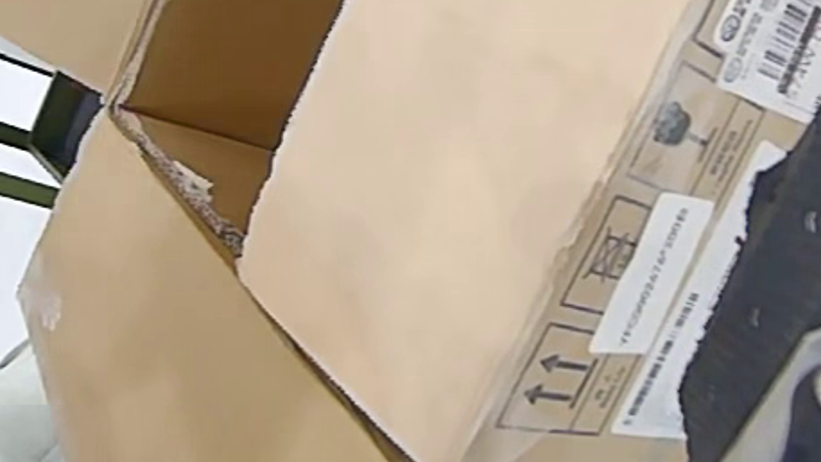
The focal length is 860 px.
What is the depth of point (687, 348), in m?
0.27
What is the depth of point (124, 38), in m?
0.46
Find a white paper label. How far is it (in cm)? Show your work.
Position in the image: (653, 274)
Edge pixels: (616, 354), (691, 197)
Size in the image = √((691 - 616)² + (354 - 197)²) = 174 px
Real size ≈ 5.1 cm
Distance = focal length × real size / size in the image = 860 × 5.1 / 174 = 25.2 cm
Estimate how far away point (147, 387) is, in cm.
33.7
